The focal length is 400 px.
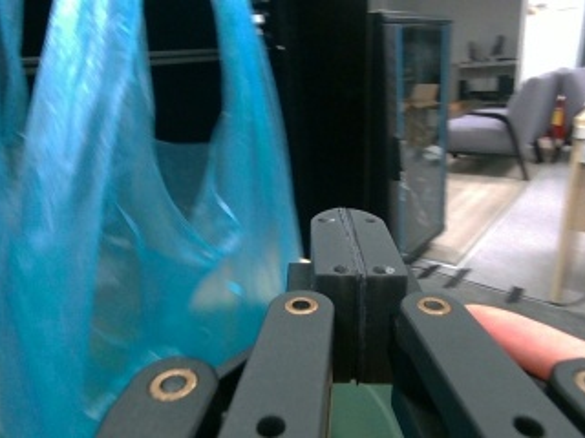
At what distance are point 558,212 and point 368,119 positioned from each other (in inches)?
65.80

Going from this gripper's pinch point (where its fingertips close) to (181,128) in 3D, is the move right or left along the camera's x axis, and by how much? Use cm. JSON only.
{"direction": "left", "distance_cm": 37.7}

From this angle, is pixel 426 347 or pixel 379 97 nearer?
pixel 426 347

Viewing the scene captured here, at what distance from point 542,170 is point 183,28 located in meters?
3.005

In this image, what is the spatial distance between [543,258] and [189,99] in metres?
1.800

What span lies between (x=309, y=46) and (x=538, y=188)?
218.4 centimetres

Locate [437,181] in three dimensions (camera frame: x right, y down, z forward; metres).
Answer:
(0.755, -0.195, 2.026)

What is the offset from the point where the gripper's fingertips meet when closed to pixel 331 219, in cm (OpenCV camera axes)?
(-0.3, -0.6, 0.5)

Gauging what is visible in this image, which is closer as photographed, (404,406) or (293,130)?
(404,406)

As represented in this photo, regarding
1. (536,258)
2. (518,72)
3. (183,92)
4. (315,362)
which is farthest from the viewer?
(518,72)

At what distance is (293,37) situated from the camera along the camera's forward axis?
147.3 cm

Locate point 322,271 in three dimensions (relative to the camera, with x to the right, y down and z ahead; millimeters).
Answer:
(6, 11, 82)

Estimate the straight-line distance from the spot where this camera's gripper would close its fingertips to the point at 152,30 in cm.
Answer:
130.8

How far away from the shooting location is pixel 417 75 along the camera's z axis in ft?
5.362

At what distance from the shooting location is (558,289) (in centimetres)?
158.2

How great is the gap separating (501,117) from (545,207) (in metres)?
0.924

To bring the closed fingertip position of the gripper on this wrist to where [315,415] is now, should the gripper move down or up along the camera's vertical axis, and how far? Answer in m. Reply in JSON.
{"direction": "down", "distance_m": 0.017}

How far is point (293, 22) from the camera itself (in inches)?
57.67

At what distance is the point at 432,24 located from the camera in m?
1.628

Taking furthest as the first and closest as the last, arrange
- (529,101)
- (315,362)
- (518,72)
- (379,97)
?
(518,72)
(529,101)
(379,97)
(315,362)

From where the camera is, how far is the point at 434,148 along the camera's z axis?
6.266ft

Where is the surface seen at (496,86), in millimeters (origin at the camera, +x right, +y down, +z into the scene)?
(2366, -1539, 4478)

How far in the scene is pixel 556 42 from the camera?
13.062ft

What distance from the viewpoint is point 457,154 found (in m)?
3.379

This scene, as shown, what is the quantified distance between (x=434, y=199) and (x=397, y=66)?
0.799 meters

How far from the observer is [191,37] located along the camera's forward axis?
4.257ft

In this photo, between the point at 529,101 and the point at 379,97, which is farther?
the point at 529,101
